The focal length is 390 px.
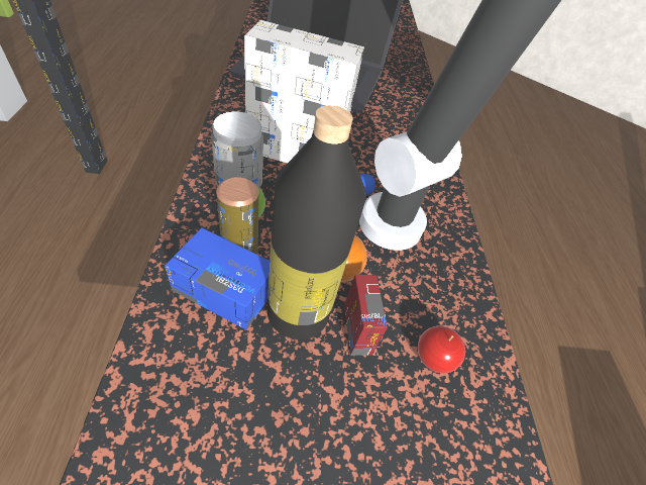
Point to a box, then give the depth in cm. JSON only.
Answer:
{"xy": [220, 277], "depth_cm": 49.3}

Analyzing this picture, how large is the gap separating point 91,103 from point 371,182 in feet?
6.952

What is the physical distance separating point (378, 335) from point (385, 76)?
0.783 m

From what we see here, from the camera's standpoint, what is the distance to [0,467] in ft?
3.548

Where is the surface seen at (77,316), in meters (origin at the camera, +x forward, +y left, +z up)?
(1.383, 0.872, -0.263)

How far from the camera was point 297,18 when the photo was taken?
39.90 inches

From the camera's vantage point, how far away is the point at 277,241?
1.298 ft

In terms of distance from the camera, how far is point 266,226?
63.8 centimetres

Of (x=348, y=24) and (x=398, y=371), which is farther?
(x=348, y=24)

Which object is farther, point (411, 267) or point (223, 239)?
point (411, 267)

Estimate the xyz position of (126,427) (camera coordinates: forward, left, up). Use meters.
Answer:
(0.427, 0.215, -0.203)

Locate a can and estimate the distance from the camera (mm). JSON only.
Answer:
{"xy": [238, 212], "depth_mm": 489}

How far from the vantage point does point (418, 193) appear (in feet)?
1.890

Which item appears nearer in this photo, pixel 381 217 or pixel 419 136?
pixel 419 136

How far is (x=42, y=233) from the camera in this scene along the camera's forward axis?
1582mm

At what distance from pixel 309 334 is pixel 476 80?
0.361 m

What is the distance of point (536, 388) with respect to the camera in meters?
1.455

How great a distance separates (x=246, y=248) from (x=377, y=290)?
192 mm

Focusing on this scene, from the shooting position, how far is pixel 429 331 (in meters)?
0.505
